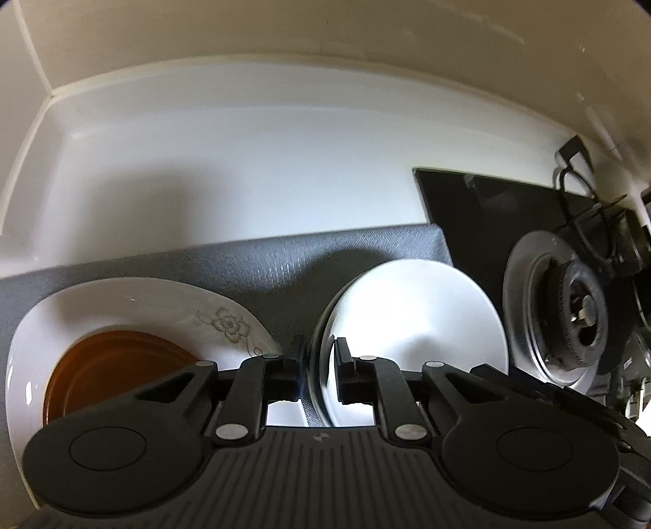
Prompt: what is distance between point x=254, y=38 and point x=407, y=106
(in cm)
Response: 17.9 centimeters

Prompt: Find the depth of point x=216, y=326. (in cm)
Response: 16.1 centimeters

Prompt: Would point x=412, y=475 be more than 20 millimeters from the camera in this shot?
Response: Yes

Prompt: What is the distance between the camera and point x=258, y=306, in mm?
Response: 202 millimeters

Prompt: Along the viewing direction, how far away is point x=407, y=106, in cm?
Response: 29.2 centimeters

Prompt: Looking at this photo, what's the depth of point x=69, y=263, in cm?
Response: 18.3 centimeters

